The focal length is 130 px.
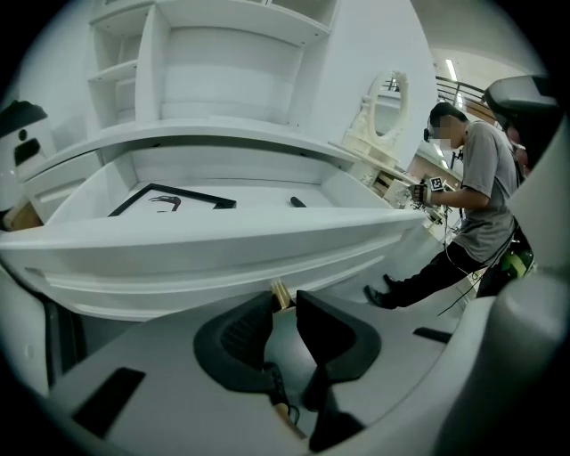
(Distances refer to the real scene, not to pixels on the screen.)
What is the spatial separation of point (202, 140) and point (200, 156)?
0.125 ft

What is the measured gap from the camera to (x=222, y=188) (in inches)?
11.33

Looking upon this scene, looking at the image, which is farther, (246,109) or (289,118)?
(289,118)

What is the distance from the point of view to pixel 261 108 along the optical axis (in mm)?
613

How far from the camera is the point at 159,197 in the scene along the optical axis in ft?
0.66

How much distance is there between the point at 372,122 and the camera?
32.55 inches

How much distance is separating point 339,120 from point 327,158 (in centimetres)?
77.1

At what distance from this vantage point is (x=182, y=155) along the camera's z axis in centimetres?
24.5

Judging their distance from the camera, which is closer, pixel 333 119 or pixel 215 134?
pixel 215 134

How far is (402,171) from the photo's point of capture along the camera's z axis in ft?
3.37

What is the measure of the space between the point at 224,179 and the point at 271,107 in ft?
2.13

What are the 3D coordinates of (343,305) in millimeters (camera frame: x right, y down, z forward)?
(37, 49, 73)

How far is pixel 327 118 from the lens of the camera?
77.2cm

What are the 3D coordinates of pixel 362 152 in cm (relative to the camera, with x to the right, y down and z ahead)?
(61.1, -57.1, 88.8)

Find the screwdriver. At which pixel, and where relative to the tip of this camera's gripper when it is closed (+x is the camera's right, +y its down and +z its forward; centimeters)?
[297, 202], offset (2.2, -10.5, 18.3)

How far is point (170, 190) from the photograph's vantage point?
21.7cm

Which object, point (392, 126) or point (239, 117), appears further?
point (392, 126)

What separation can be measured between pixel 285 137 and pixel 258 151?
9.2cm

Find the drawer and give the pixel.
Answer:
[223, 236]
